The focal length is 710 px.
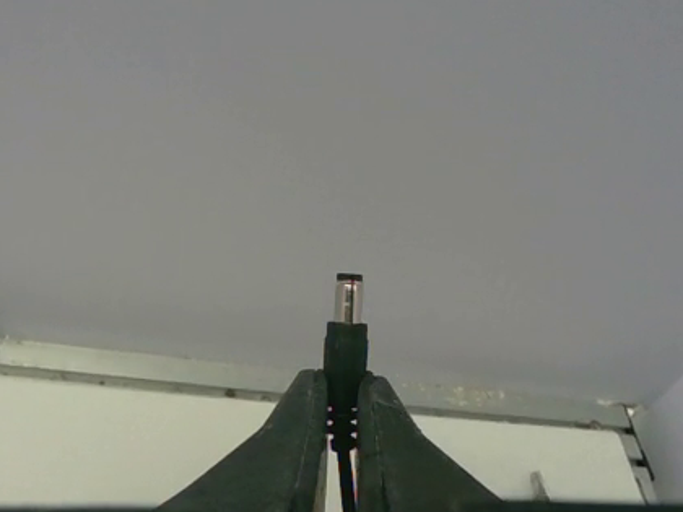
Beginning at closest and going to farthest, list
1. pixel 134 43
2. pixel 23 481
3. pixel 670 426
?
1. pixel 134 43
2. pixel 23 481
3. pixel 670 426

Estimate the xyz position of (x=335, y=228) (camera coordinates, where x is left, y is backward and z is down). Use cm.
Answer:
(0.3, -42.6, -1.6)

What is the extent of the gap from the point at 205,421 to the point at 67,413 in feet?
0.280

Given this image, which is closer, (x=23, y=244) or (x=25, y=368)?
(x=23, y=244)

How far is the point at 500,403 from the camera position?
55.2 centimetres

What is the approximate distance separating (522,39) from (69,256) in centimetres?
28.5

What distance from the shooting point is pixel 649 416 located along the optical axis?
0.588 meters

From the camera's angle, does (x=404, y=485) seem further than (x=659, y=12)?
No

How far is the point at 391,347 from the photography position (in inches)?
20.19

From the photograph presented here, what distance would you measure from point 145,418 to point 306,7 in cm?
27.1

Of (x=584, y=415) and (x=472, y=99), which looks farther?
(x=584, y=415)

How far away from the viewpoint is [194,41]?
1.100ft

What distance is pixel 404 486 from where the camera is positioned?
0.276ft

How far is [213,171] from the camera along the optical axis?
1.284ft

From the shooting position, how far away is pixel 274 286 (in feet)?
1.512

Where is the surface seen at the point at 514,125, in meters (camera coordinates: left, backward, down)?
(-0.093, -0.380, -0.069)

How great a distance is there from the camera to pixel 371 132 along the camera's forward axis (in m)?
0.378

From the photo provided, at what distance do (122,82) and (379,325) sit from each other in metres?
0.238

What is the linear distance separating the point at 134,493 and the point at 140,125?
0.694ft

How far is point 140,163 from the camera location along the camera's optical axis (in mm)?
384

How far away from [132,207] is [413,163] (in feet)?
0.527

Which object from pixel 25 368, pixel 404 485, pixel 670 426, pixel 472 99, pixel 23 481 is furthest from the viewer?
pixel 670 426

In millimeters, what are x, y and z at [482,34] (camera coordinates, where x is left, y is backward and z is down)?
(-67, -342, -105)
